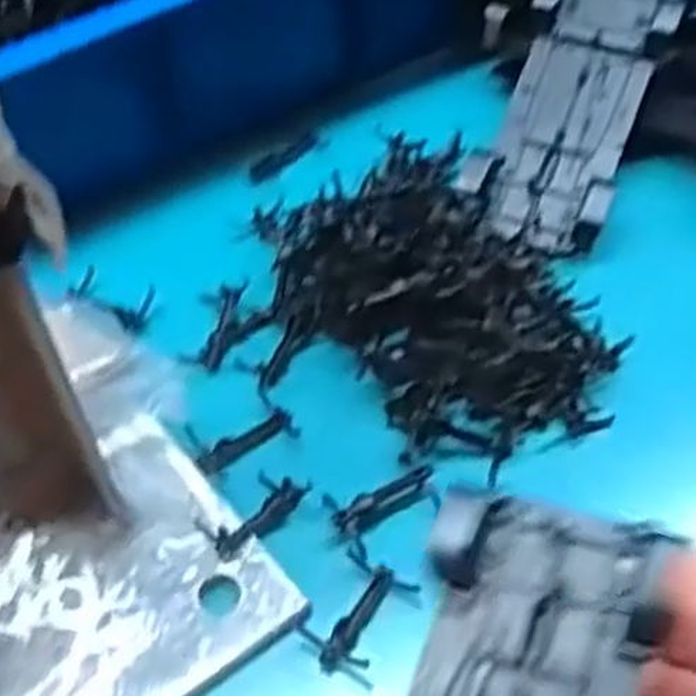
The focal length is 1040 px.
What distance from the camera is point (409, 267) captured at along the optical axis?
0.498 m

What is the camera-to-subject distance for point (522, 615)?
1.113ft

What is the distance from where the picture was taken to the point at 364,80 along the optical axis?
64.7 cm

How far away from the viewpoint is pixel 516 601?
34.3 centimetres

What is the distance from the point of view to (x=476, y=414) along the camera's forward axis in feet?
1.626

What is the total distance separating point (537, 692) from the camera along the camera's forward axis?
32.2 cm

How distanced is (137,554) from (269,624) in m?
0.068

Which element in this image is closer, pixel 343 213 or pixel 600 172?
pixel 343 213

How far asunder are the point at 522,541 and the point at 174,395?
0.184m

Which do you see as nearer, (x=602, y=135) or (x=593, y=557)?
(x=593, y=557)

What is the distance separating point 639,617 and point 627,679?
0.064ft

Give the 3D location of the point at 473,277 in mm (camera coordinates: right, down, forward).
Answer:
(58, -33, 488)

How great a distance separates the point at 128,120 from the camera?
619 millimetres

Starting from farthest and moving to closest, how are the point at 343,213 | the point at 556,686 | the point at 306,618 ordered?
1. the point at 343,213
2. the point at 306,618
3. the point at 556,686

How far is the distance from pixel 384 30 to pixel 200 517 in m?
0.332

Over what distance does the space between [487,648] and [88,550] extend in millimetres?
199

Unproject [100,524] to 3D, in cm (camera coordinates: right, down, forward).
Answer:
(-11.1, 7.9, 46.1)

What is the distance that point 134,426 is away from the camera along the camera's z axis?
0.502 meters

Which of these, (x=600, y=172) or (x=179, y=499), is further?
(x=600, y=172)

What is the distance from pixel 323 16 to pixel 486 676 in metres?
0.430

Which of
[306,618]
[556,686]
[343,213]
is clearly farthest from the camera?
[343,213]

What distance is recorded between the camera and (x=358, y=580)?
0.445 metres

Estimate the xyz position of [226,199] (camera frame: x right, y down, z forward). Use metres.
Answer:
(-0.068, -0.083, 0.591)
